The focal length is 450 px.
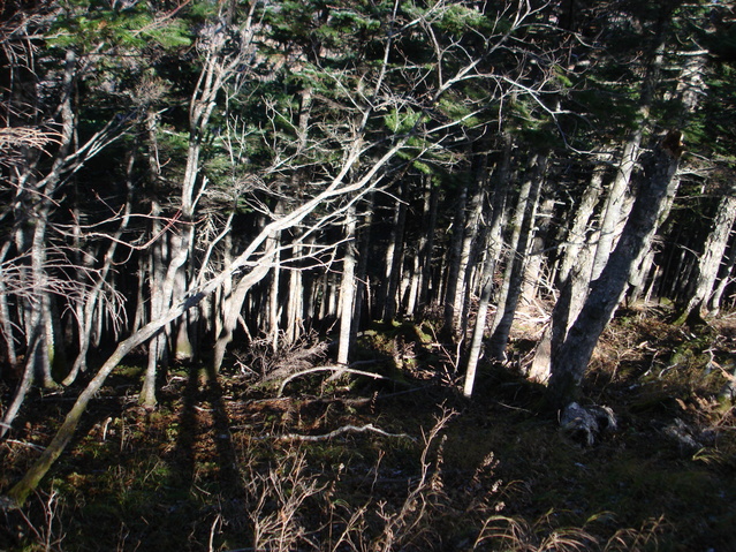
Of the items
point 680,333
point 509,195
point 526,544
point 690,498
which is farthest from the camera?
point 509,195

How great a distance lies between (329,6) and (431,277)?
2247 cm

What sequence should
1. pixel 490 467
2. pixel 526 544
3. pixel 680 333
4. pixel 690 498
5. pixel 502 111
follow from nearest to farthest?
pixel 526 544 → pixel 690 498 → pixel 490 467 → pixel 502 111 → pixel 680 333

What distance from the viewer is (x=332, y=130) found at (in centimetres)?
1055

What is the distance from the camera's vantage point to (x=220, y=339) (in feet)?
42.7

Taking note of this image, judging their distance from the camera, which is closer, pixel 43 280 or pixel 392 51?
pixel 43 280

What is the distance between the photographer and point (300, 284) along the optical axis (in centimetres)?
1658

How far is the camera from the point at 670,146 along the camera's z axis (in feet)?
24.8

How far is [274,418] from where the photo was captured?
348 inches

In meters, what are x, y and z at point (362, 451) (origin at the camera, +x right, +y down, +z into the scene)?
(-0.10, 2.96, 7.63)

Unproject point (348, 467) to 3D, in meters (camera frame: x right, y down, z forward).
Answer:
(-0.30, 2.96, 7.00)

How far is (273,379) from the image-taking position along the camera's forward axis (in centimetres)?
1093

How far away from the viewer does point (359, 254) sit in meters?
13.4

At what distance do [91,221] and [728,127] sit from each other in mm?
22699

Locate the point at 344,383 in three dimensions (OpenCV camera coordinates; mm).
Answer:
(-564, 2623, 11070)

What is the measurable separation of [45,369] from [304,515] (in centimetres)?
781

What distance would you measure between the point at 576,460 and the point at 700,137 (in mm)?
9302

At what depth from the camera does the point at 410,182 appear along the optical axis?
59.3ft

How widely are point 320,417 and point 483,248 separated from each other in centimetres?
488

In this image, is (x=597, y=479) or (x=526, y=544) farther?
(x=597, y=479)

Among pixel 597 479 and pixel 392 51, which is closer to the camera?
pixel 597 479

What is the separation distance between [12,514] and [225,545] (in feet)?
8.24

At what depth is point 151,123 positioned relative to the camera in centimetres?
1077
